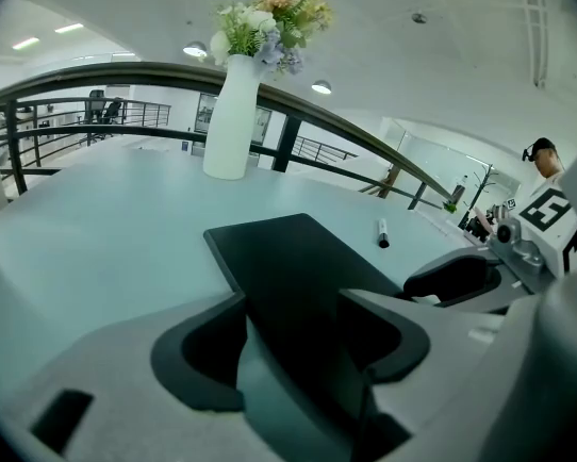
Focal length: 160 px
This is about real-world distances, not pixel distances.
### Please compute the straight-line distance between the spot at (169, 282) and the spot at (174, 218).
9.1 cm

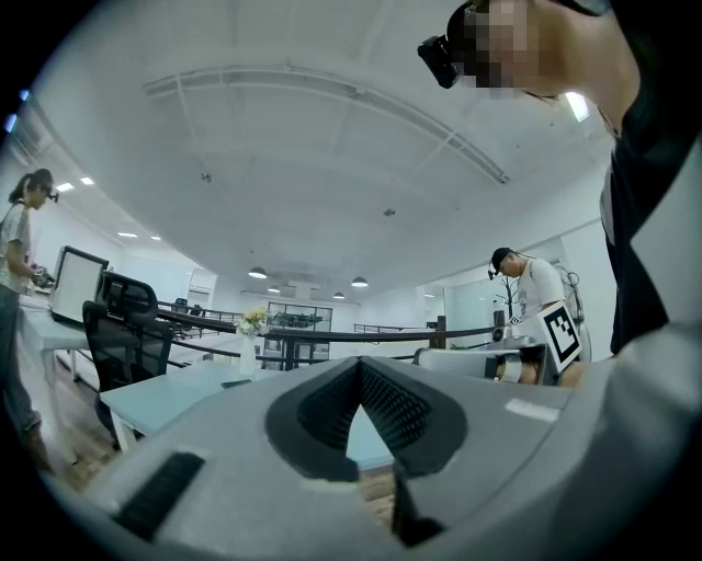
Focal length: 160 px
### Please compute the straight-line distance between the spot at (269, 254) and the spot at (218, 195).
258.7 cm

